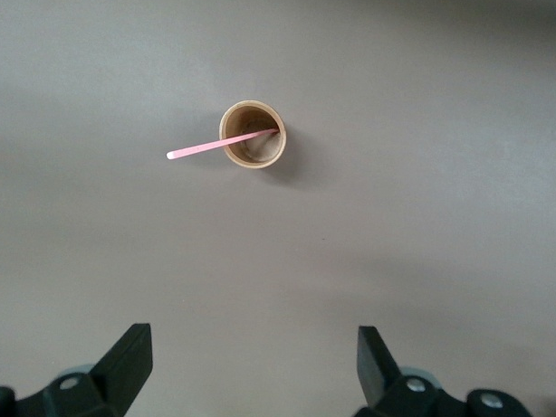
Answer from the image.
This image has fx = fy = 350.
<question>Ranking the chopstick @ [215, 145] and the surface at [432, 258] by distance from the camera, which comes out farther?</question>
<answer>I think the surface at [432, 258].</answer>
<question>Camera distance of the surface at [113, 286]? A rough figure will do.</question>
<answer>About 59 centimetres from the camera.</answer>
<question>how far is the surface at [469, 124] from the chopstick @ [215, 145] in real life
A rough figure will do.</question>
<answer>Approximately 39 centimetres.</answer>
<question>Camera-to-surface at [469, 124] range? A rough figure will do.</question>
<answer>Somewhere near 53 centimetres.</answer>
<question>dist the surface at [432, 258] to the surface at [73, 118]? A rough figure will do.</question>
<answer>About 62 centimetres apart.</answer>
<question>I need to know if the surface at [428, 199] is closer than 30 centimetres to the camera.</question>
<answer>nope</answer>
